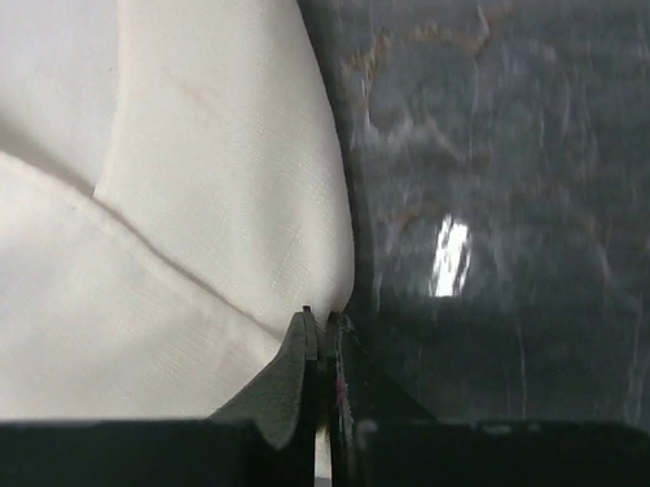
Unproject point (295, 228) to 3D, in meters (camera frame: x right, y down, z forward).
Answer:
(-0.009, -0.004, 0.153)

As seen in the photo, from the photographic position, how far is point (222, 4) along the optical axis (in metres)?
0.165

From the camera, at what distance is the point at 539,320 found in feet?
0.399

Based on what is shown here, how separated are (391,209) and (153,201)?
3.76 inches

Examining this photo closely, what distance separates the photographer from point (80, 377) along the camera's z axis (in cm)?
21.1

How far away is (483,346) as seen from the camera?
0.425 feet

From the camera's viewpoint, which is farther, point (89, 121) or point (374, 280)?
point (89, 121)

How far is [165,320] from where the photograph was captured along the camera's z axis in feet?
0.604

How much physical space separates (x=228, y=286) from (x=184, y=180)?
4.2cm

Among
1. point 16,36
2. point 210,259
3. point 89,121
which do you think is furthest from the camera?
point 16,36

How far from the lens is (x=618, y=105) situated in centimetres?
11.0

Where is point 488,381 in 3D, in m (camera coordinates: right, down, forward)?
(0.042, 0.036, 0.129)

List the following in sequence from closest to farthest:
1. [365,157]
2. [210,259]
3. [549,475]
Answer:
[549,475]
[365,157]
[210,259]

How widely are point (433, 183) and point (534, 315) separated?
0.042 m

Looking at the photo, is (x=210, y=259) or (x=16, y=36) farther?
(x=16, y=36)

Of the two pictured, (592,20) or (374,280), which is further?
(374,280)

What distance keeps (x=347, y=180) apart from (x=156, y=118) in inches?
3.32

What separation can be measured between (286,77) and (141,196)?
3.08 inches

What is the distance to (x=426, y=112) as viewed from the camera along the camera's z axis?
136 mm

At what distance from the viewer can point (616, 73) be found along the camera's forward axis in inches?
4.33

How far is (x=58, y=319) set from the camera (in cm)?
22.3

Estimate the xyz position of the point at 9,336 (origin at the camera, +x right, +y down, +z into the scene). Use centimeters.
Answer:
(-15.1, 4.5, 24.2)
